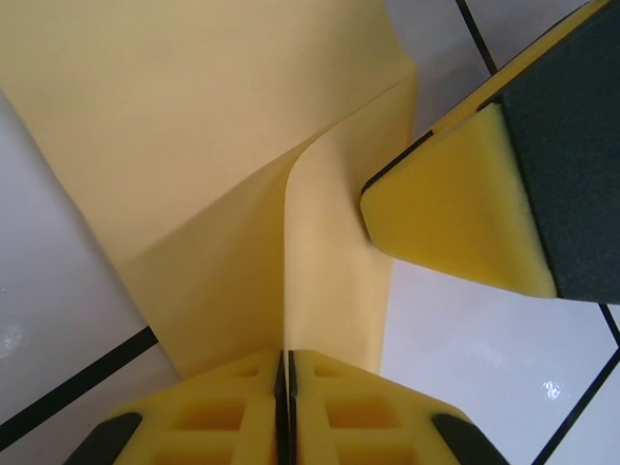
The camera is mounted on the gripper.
### How do I reposition the tool tip sideways and up or down so it's aimed at the yellow sheet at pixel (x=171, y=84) in m?
left by 0.025 meters / up by 0.058 meters

### Distance from the jaw tips to the yellow sheet along the approach axis in m?
0.025 meters

